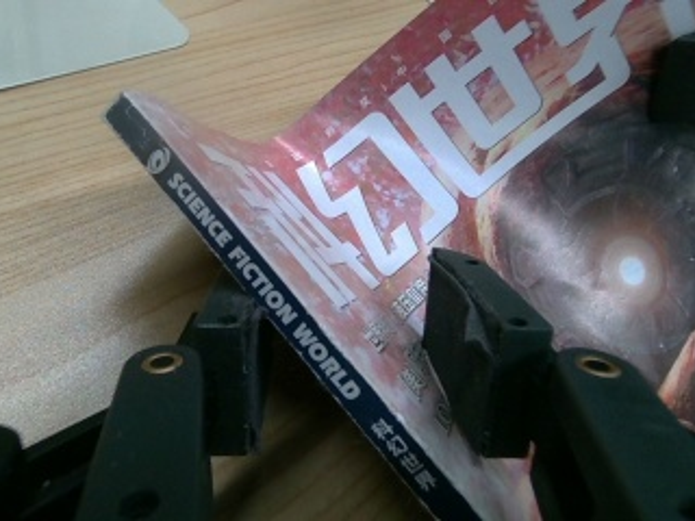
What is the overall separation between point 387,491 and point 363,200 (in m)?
0.08

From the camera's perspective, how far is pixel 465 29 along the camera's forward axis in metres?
0.14

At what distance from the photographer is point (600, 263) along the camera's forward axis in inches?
5.53

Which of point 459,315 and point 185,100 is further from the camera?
point 185,100

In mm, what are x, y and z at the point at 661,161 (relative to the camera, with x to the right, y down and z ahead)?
(93, -29, 148)

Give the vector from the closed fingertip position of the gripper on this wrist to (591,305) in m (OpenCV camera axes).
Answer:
(0.067, 0.004, 0.021)

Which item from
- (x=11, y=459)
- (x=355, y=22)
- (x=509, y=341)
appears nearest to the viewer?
(x=11, y=459)

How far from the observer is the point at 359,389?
0.08m

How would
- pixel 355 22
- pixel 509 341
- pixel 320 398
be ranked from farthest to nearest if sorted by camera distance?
1. pixel 355 22
2. pixel 320 398
3. pixel 509 341

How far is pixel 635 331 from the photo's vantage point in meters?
0.13

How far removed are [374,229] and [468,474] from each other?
8.0 centimetres

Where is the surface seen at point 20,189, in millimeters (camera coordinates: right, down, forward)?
(-79, -17, 107)

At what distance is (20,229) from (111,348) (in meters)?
0.04

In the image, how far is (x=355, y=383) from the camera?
7.9 centimetres

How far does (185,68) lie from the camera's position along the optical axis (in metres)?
0.15

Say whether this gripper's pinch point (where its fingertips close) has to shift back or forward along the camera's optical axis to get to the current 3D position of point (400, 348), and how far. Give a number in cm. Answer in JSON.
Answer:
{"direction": "back", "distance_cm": 2.3}

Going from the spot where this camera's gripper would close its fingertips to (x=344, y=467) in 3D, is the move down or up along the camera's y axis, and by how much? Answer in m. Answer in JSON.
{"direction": "down", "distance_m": 0.037}

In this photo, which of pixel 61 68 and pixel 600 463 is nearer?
pixel 600 463

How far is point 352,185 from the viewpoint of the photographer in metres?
0.14

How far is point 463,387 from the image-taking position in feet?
0.27

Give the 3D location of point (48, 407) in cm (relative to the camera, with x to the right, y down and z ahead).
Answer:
(-5.8, 2.8, 8.5)

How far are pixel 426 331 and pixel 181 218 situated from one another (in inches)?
2.71

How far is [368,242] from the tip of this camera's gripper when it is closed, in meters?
0.03

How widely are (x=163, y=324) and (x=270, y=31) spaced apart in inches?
5.31

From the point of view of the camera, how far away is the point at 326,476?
100 millimetres

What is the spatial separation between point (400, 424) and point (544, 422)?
22 mm

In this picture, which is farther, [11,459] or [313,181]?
[313,181]
